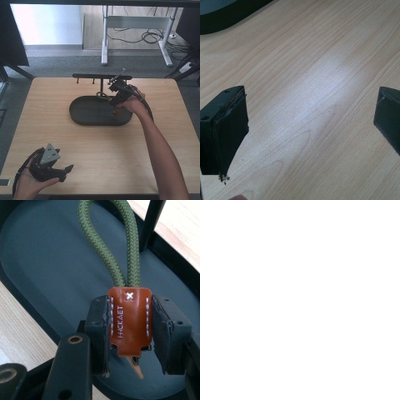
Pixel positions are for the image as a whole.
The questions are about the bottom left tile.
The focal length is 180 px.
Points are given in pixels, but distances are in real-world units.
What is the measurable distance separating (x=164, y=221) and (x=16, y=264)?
192mm

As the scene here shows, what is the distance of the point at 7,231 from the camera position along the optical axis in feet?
0.76

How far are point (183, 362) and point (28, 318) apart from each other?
0.589ft

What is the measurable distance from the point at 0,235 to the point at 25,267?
5.2 centimetres

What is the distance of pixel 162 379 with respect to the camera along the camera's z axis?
189 millimetres

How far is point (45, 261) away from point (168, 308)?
17.7 centimetres

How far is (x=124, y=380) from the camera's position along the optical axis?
0.628ft

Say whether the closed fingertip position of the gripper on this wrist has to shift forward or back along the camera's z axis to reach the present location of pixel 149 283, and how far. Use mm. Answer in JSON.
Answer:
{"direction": "forward", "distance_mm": 99}

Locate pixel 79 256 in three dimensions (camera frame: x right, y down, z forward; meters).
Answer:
(-0.024, -0.053, 0.223)

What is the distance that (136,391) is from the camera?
7.43 inches

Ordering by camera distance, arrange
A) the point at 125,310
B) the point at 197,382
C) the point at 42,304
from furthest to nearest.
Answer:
1. the point at 42,304
2. the point at 125,310
3. the point at 197,382

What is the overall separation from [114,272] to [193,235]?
16.5 cm

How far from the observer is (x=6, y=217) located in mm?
231

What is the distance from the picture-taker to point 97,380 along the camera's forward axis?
0.19m

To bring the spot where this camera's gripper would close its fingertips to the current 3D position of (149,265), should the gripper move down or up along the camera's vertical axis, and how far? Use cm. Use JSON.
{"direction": "up", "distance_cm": 4.8}

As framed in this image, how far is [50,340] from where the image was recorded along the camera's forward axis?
0.21 meters

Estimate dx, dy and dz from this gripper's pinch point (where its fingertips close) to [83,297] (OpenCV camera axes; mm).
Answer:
(-36, -10, 101)

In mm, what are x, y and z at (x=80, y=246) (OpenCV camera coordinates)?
(-23, -65, 225)

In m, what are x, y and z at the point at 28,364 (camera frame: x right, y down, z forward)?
(-0.076, 0.070, 0.202)

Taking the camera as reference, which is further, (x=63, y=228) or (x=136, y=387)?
(x=63, y=228)

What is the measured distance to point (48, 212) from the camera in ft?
0.77

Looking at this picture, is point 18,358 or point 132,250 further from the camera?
point 18,358

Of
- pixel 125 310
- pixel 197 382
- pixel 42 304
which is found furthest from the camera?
pixel 42 304

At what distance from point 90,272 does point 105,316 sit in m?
0.14

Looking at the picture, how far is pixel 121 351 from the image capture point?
0.10 metres

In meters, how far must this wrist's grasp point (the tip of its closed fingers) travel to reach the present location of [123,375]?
0.11

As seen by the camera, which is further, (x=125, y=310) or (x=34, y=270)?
(x=34, y=270)
